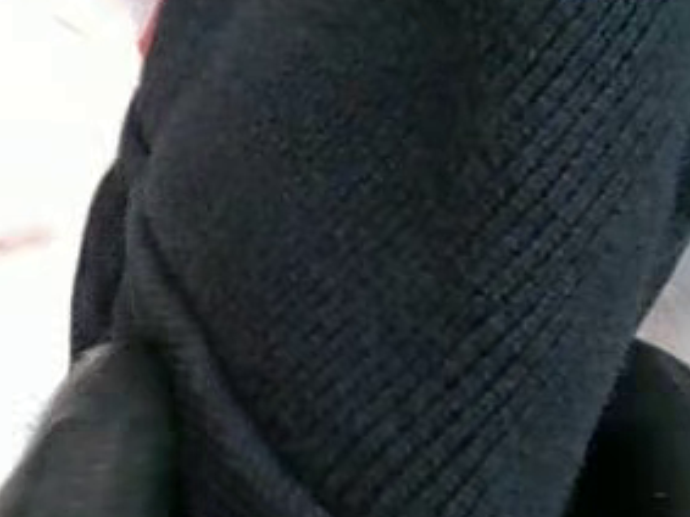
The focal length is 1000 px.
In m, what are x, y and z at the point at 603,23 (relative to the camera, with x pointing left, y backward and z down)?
(-0.016, -0.065, -0.015)

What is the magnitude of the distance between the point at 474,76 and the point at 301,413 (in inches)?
1.00

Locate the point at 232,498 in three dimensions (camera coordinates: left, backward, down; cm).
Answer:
(0.8, -6.7, 1.7)

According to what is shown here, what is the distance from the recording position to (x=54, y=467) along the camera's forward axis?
0.218ft

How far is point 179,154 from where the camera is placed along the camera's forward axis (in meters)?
0.084

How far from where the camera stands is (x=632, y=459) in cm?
7.2

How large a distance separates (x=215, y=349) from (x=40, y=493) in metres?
0.017

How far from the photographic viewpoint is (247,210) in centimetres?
7.6

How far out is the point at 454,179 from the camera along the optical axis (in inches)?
2.60

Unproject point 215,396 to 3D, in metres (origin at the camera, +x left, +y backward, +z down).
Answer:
(0.010, -0.072, 0.010)

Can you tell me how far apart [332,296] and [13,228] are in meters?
1.057

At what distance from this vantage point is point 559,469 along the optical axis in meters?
0.066

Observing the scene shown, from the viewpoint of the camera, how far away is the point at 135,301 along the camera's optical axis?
0.275 feet

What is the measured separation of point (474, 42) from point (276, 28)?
2.1 cm

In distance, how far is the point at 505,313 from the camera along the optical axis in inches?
2.52

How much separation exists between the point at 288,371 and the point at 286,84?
0.023 meters

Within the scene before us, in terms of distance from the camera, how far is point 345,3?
75 millimetres
